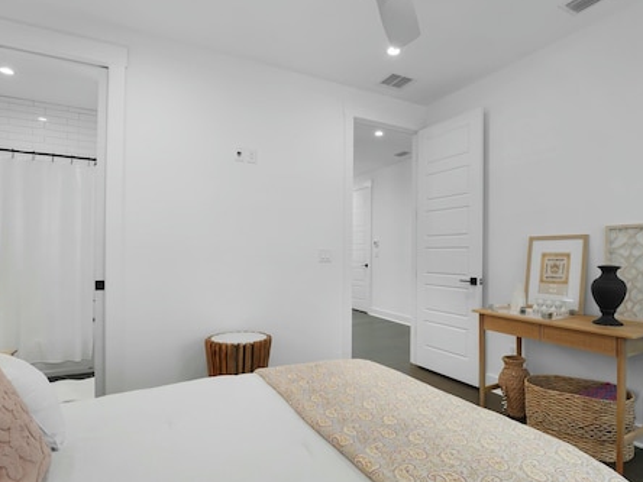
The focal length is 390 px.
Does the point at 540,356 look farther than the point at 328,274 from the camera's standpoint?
No

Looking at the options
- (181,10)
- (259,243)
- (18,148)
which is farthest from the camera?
(18,148)

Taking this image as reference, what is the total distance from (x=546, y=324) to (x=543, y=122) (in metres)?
1.58

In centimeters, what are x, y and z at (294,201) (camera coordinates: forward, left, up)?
(344, 21, 33)

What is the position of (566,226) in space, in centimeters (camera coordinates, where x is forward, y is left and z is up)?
(269, -180, 10)

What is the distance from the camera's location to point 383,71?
3.37 meters

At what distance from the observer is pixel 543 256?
9.19ft

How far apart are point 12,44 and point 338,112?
2.28 m

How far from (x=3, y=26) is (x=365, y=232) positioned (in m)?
5.75

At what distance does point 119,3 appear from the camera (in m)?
2.67

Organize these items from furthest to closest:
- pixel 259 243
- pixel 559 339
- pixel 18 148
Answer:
pixel 18 148 > pixel 259 243 > pixel 559 339

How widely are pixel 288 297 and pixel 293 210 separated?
0.75 meters

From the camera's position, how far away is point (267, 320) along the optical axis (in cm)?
329

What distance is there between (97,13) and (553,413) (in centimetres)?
389

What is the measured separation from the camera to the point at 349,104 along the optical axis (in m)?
3.66

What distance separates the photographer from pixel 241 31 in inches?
115

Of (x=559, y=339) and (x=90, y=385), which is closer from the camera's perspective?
(x=559, y=339)

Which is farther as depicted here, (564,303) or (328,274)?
(328,274)

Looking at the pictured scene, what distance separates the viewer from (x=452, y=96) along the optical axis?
3722 millimetres

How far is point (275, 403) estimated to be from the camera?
1.50 m

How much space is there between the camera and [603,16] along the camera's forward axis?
97.1 inches

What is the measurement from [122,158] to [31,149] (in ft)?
5.94

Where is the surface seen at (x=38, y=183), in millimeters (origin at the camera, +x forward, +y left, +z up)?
(3704, 2446, 498)
